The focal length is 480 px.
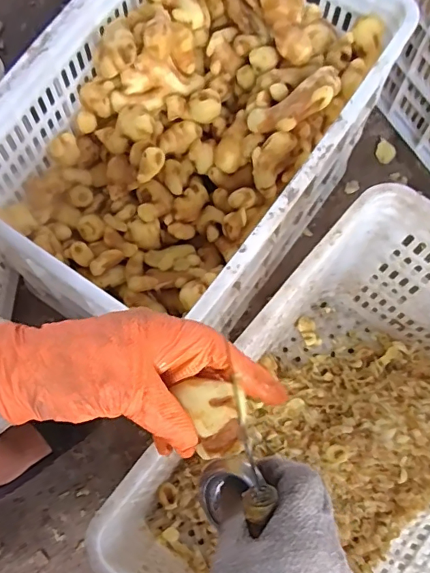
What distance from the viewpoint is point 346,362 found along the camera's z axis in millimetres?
766

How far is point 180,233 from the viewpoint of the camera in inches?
27.91

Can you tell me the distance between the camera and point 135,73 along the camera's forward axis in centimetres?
69.5

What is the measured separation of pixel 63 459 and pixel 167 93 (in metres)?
0.557

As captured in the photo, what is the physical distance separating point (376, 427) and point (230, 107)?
50.3 centimetres

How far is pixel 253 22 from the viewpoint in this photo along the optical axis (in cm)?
71.2

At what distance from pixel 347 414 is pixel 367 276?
0.203 m

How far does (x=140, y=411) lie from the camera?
277 millimetres

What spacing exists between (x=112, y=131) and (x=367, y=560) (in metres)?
0.718

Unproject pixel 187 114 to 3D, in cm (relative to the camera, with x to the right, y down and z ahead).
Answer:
(-4.2, -21.8, 72.2)

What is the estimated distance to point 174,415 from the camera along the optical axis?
0.283 metres

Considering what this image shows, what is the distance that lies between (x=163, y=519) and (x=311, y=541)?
0.494 m

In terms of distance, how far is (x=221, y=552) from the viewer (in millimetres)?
265

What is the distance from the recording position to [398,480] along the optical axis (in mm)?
664

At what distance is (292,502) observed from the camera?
0.260 metres

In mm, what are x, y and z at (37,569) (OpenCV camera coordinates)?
(-275, 441, 643)

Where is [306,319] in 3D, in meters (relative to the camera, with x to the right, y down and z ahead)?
(0.148, 0.070, 0.795)
